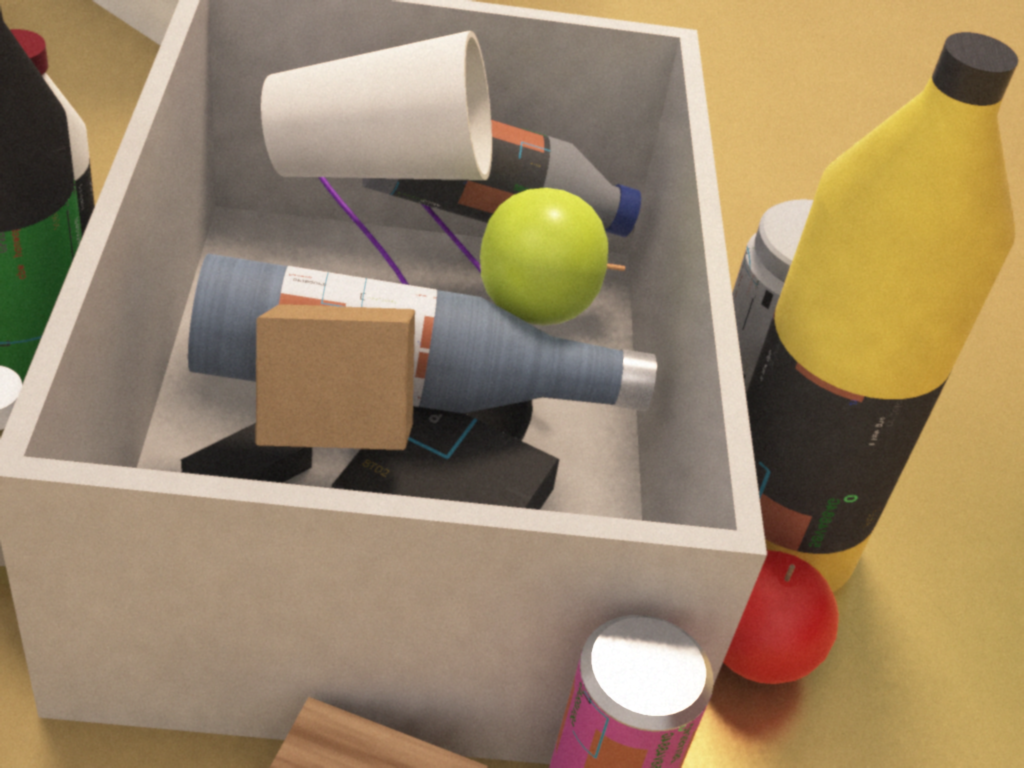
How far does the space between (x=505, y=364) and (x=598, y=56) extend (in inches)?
9.64

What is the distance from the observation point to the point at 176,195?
2.522 ft

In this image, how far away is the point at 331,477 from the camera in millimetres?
754

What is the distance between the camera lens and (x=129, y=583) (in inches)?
21.99

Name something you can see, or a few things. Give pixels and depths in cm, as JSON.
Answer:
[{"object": "bottle", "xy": [880, 307], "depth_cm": 59.5}, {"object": "cup", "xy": [384, 114], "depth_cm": 69.8}]

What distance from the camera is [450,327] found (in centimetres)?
66.9

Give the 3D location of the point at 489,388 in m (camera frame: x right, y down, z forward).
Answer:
(-0.011, 0.002, 0.677)

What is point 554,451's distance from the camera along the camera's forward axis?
31.06 inches

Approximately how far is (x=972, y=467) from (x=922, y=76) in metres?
0.457

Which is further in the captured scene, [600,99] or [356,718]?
[600,99]

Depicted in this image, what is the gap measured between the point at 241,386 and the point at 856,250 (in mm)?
374

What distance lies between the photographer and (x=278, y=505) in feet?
1.711

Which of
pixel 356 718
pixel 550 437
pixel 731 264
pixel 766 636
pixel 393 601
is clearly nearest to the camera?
pixel 393 601

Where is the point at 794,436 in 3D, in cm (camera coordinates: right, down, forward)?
(13.7, 2.5, 66.2)

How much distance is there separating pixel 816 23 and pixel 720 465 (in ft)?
2.397

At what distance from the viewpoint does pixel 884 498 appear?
2.284 feet

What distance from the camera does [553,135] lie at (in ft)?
2.830

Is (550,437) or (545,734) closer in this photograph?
(545,734)
